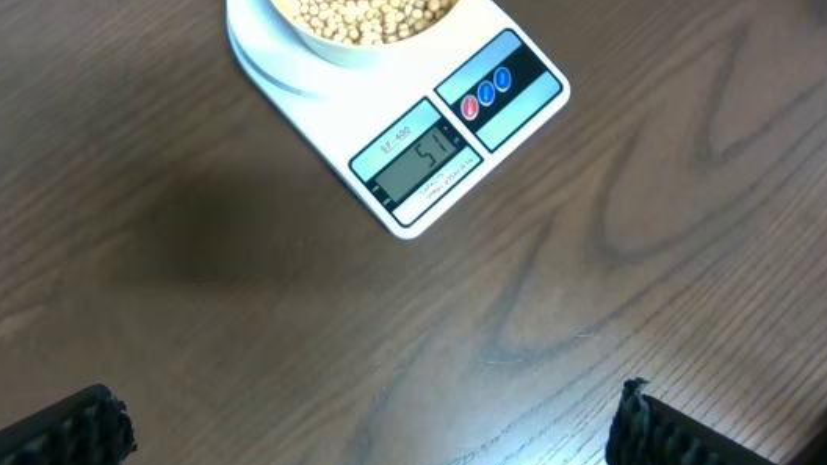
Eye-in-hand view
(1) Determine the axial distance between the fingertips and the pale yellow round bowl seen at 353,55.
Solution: Approx. 0.239 m.
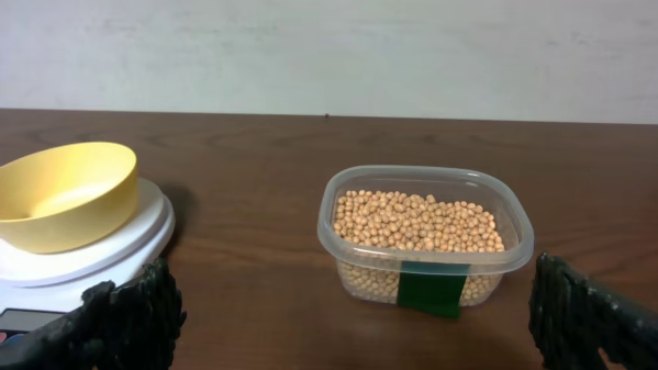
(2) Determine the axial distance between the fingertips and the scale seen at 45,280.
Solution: Approx. 0.140 m.
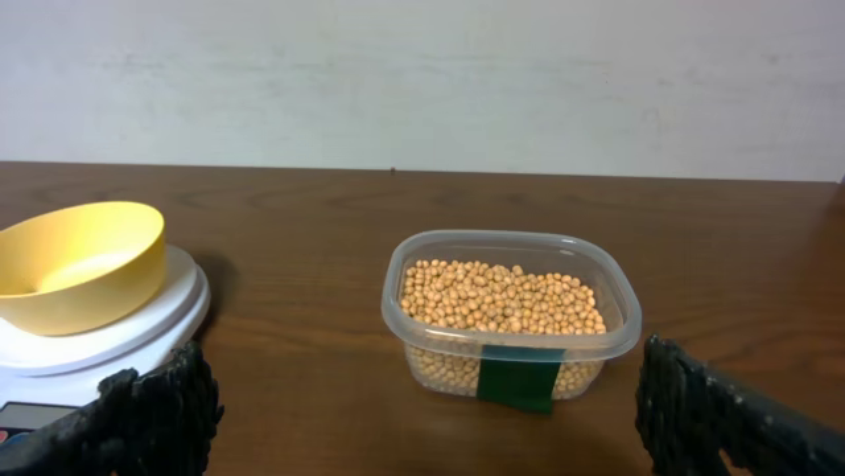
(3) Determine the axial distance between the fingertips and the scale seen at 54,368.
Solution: Approx. 0.140 m.
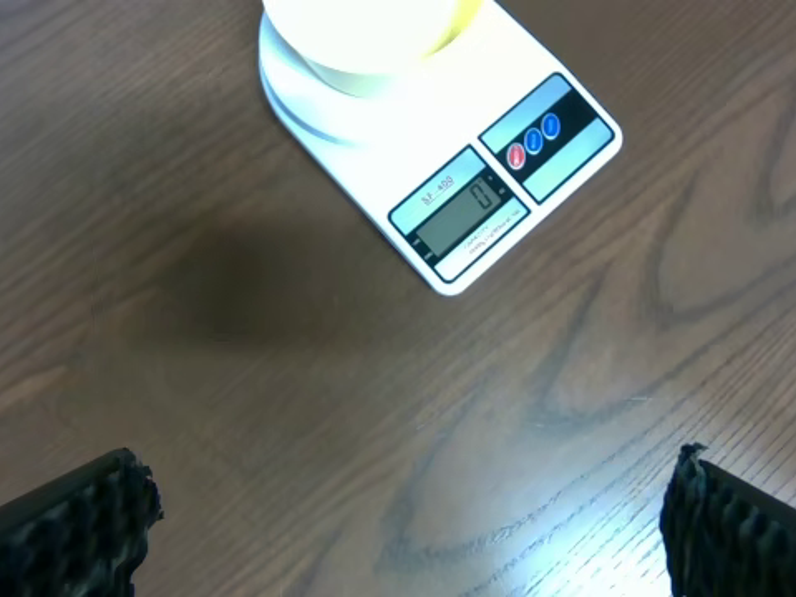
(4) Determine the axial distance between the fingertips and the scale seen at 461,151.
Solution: Approx. 0.256 m.
